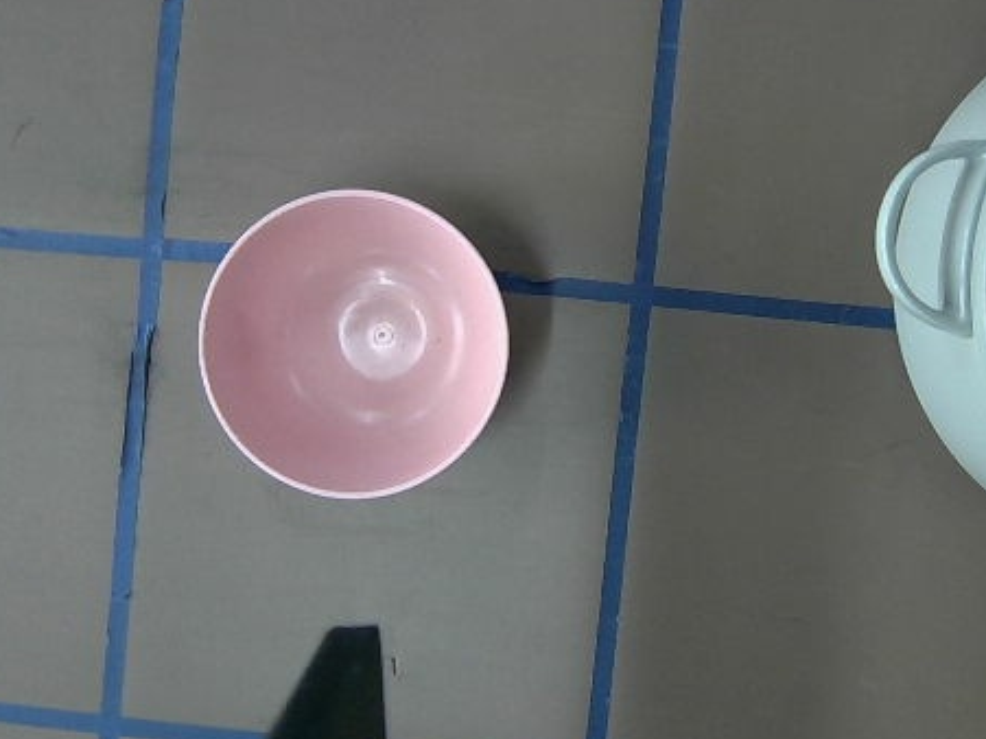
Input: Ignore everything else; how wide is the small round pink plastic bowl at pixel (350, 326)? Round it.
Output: I'd say 13 cm.
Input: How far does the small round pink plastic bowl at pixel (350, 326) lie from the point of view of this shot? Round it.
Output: 49 cm or so.
